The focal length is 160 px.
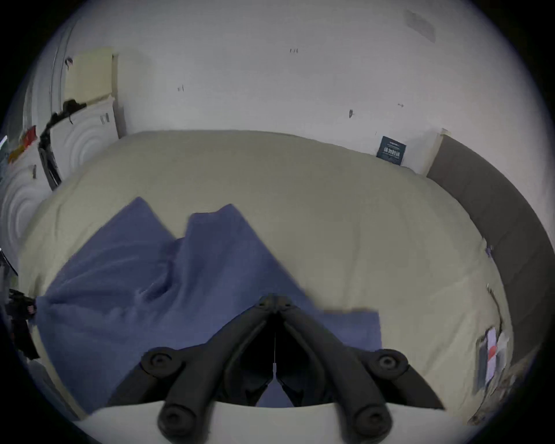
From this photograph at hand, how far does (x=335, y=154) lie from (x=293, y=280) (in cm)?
53.4

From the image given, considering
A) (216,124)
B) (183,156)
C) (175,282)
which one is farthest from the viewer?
(216,124)

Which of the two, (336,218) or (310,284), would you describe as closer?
(310,284)

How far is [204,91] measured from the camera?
24.83 inches

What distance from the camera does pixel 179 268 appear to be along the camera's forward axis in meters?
0.18

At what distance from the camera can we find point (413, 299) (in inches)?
7.19

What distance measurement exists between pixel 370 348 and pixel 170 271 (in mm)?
265

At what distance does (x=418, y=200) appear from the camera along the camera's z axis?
424 millimetres

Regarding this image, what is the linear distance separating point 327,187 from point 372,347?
1.051 ft

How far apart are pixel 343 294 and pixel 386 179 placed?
1.582 ft

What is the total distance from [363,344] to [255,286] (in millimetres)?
152

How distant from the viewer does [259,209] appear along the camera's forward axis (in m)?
0.27

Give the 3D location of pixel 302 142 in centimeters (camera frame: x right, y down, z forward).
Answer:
(9.8, -31.7, 59.7)

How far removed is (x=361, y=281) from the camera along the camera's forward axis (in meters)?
0.20

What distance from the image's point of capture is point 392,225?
11.75 inches

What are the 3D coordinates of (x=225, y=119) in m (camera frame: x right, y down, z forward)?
(-0.281, -0.551, 0.740)

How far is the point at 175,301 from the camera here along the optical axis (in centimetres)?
15.2

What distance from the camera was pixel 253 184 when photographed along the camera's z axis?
32.2 centimetres

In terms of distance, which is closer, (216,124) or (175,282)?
(175,282)

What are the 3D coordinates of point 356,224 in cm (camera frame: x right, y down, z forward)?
(14.5, 0.4, 28.1)

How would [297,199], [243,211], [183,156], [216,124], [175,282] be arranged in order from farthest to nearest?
1. [216,124]
2. [183,156]
3. [297,199]
4. [243,211]
5. [175,282]

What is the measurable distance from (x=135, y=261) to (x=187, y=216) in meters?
0.11

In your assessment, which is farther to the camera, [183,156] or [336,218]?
[183,156]
